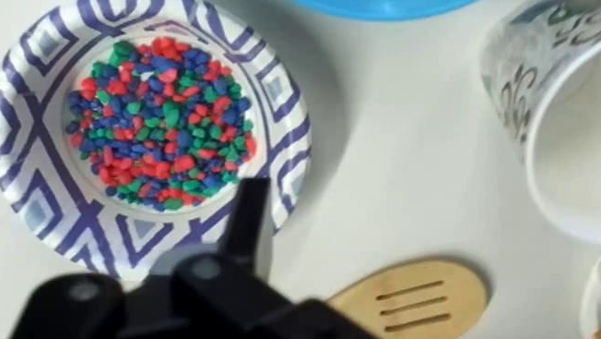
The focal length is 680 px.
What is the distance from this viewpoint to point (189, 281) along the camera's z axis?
114 mm

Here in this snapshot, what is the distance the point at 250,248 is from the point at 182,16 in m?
0.192

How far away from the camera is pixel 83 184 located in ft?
1.184

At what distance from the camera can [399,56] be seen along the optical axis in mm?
345

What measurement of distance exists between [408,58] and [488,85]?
4.4 cm

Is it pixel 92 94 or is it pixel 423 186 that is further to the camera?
pixel 423 186

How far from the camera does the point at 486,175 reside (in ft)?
1.236

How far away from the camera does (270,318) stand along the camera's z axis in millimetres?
98

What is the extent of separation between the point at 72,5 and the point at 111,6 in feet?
0.056

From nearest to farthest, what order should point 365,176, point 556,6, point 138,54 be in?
point 556,6, point 138,54, point 365,176

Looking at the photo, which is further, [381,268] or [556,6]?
[381,268]

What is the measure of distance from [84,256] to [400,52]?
0.193 metres

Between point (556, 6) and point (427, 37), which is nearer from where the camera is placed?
point (556, 6)

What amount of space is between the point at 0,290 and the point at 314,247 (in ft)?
0.601

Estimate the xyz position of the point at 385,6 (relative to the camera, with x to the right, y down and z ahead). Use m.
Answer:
(0.035, -0.067, 0.273)

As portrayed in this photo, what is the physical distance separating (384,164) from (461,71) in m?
0.065

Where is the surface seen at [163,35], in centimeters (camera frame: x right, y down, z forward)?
(-6.7, -6.6, 33.4)

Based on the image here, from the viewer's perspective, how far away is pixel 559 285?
0.411 metres

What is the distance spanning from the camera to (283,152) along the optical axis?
0.334 meters

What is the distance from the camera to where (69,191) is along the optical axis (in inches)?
13.97

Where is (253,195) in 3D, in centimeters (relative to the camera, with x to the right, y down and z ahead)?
(-1.0, 0.6, 14.8)

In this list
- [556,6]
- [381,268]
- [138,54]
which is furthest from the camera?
[381,268]

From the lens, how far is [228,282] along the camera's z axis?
0.378ft
